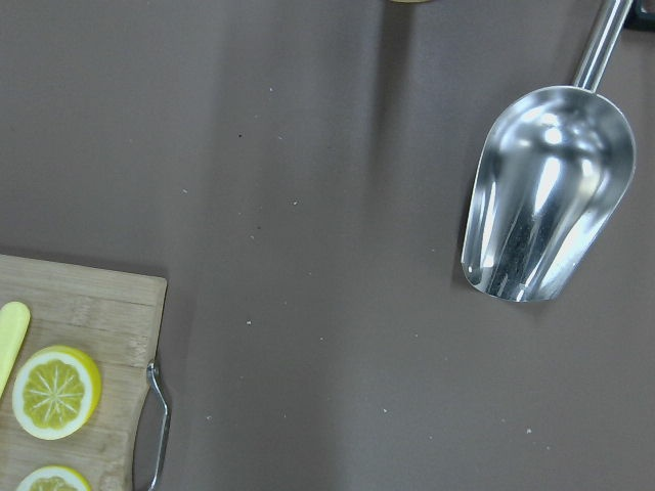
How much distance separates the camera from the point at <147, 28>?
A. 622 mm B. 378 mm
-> B
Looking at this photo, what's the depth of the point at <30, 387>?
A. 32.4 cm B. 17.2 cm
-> A
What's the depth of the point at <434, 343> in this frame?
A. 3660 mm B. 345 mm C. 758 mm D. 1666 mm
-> B
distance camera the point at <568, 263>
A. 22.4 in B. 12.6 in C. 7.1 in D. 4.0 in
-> B
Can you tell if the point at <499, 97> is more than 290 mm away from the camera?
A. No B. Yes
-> B
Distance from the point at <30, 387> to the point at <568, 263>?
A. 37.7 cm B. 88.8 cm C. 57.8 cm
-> A
